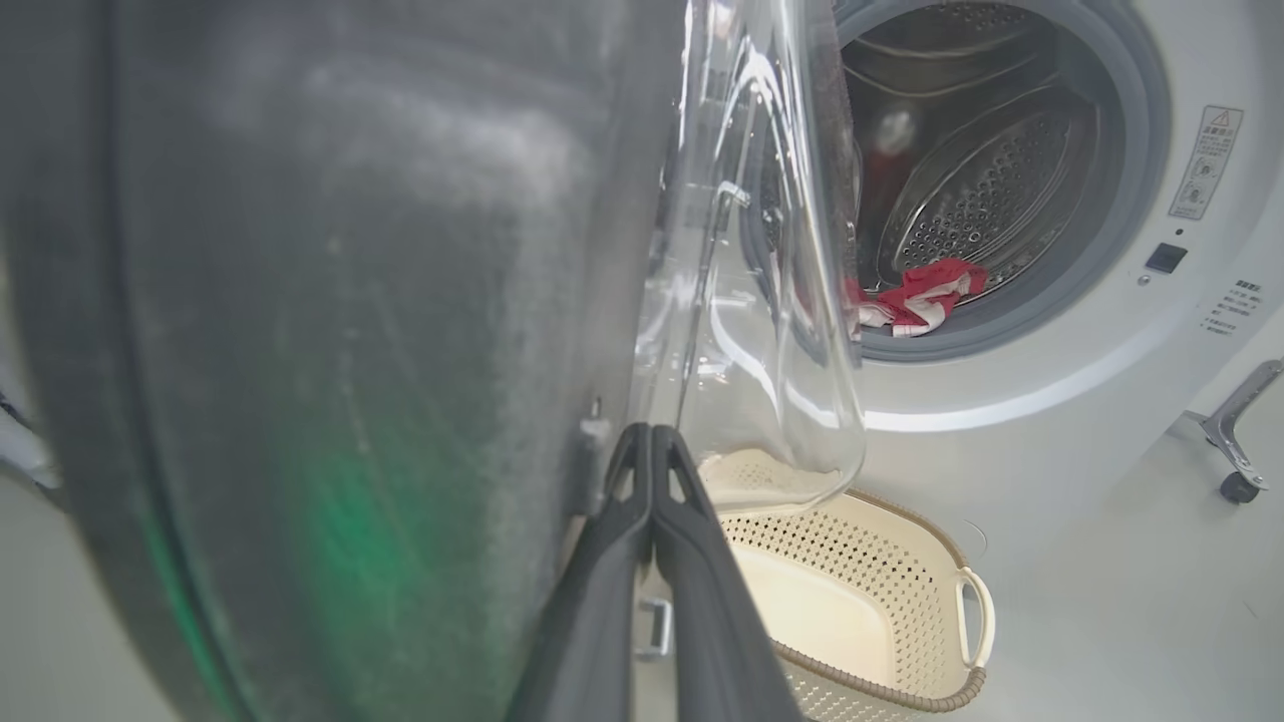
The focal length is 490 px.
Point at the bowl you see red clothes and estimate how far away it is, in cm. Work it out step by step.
Position in the image: (922, 298)
Edge pixels: (911, 269), (924, 333)
Apparent span = √((924 - 911)² + (333 - 269)²) = 65 px
Real span ≈ 6.4 cm
Distance from the camera = focal length × real span / apparent span = 490 × 6.4 / 65 = 48.2 cm
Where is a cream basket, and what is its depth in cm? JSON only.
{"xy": [884, 547], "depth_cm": 51.6}
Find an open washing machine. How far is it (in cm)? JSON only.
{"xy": [1052, 401], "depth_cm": 42.7}
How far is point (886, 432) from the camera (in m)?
0.498
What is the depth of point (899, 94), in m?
0.386
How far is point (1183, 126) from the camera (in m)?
0.304
